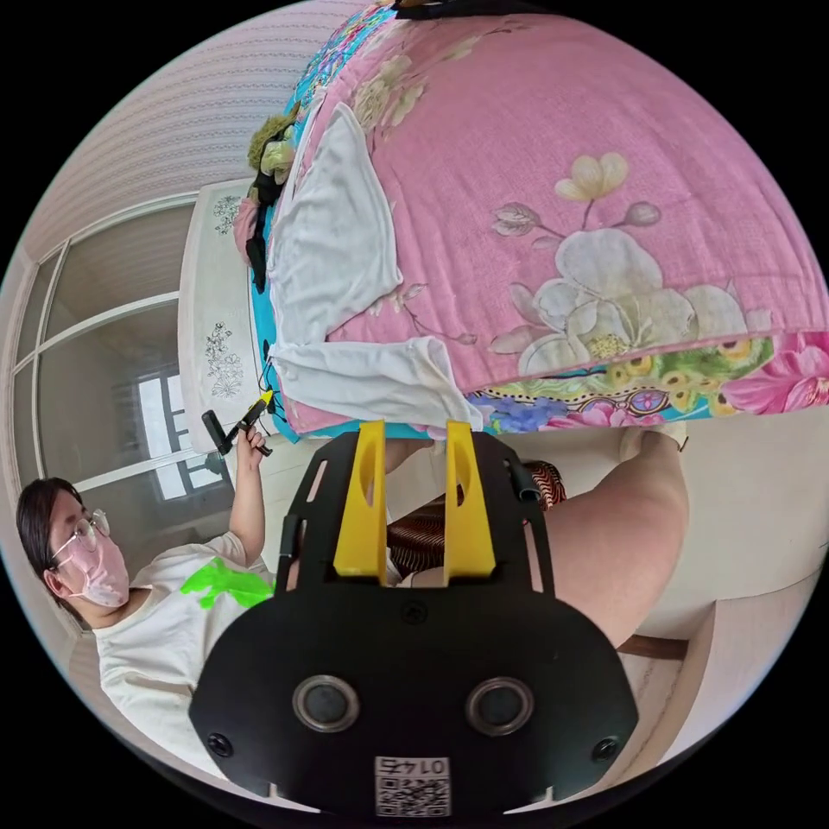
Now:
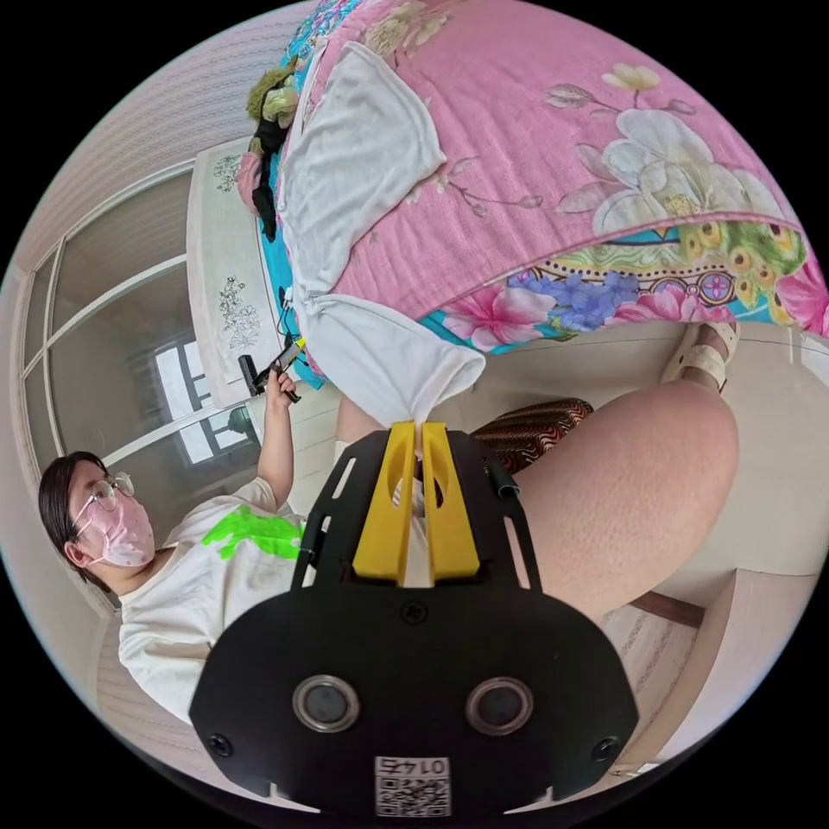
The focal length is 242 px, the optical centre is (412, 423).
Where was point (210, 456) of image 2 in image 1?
[182, 494]
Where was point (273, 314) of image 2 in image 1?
[256, 366]
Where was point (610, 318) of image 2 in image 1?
[542, 426]
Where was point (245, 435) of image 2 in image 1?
[220, 476]
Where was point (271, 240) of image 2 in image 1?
[260, 292]
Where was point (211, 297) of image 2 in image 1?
[198, 340]
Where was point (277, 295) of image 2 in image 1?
[261, 349]
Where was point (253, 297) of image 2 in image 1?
[238, 346]
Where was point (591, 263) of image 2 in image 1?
[522, 390]
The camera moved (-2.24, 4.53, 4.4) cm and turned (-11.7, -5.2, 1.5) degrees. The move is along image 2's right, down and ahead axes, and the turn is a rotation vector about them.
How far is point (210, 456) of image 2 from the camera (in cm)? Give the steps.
In image 1: (182, 494)
Lens distortion: too large to triangulate
Depth by eye ≈ 113.7 cm
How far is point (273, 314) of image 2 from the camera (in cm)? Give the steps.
In image 1: (256, 366)
Lens distortion: too large to triangulate
Depth by eye ≈ 103.1 cm
